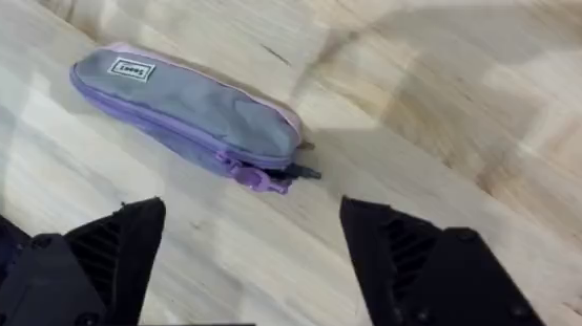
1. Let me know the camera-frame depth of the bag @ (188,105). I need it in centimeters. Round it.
Close to 33 cm.
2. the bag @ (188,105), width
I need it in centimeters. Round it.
About 8 cm.
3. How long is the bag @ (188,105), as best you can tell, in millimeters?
I'd put the bag @ (188,105) at 218 mm.
